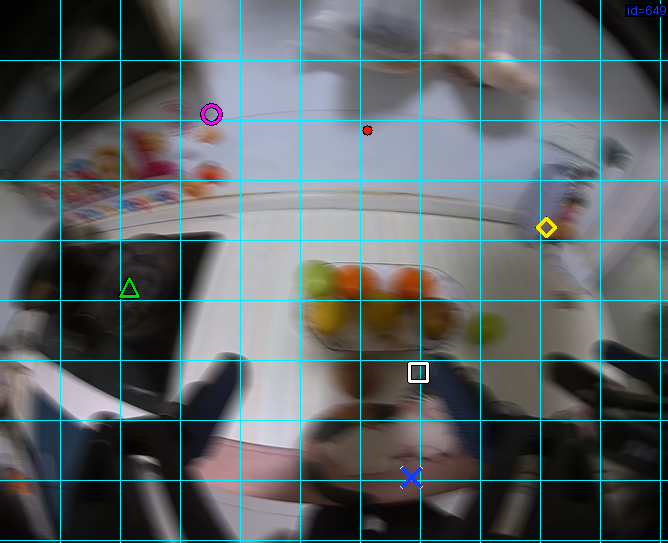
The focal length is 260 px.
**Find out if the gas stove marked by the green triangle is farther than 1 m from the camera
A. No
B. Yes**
A

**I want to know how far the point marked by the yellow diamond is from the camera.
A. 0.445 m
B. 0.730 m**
A

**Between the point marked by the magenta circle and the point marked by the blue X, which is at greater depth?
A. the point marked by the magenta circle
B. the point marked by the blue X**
A

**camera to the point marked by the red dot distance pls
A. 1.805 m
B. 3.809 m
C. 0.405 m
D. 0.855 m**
C

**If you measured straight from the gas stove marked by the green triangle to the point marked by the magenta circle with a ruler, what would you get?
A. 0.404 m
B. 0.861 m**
A

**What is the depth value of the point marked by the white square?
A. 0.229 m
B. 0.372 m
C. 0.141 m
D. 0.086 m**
B

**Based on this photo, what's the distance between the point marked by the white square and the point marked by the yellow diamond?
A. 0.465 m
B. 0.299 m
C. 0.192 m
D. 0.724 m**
A

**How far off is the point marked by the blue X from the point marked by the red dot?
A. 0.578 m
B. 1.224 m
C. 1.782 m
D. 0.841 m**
A

